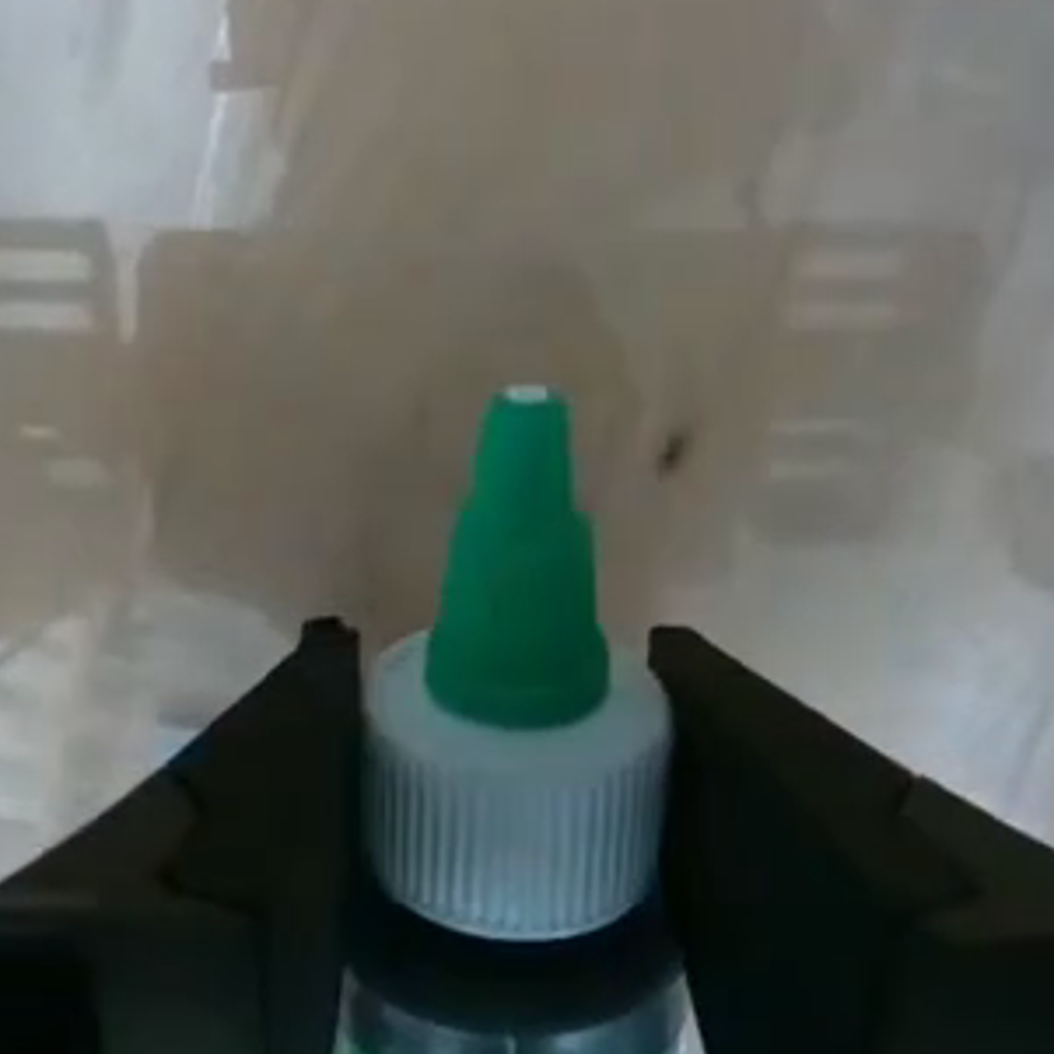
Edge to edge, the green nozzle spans one centimetre.
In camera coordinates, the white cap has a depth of eight centimetres.
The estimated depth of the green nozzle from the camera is nine centimetres.
